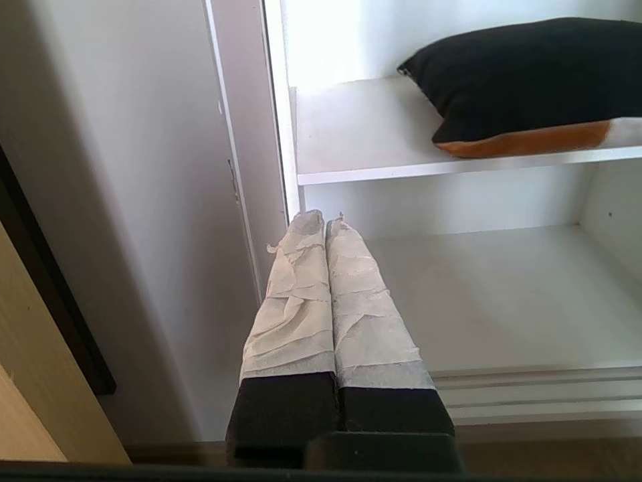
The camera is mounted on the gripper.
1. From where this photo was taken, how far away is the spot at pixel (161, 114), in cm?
About 36.6 cm
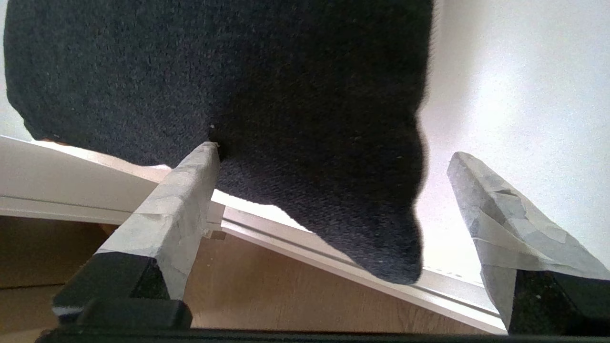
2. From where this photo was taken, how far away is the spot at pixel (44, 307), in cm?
About 71.9 cm
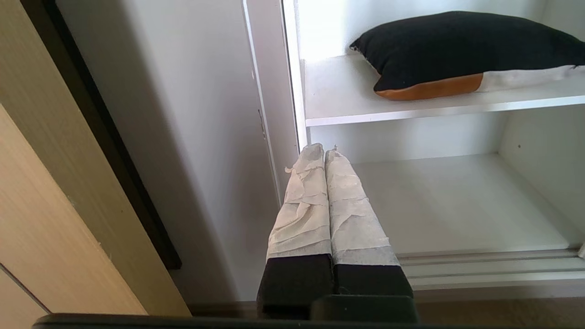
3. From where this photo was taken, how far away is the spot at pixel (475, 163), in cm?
About 105.8 cm
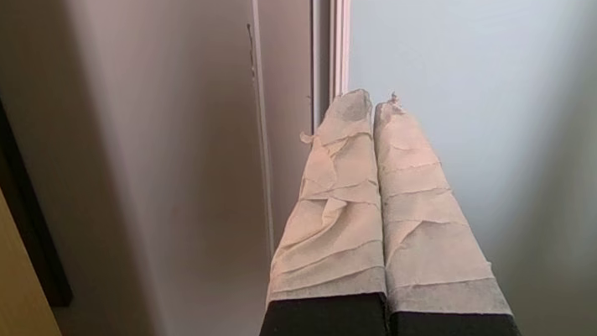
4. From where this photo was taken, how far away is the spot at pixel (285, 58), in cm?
About 40.9 cm
